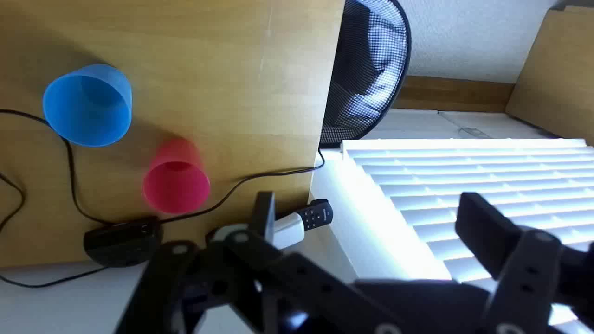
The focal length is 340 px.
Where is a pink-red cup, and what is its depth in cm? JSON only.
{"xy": [176, 183], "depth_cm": 46.0}
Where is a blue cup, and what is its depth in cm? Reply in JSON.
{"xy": [87, 96], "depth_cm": 41.0}
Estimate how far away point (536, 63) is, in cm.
153.2
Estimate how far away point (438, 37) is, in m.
1.371
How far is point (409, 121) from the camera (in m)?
1.394
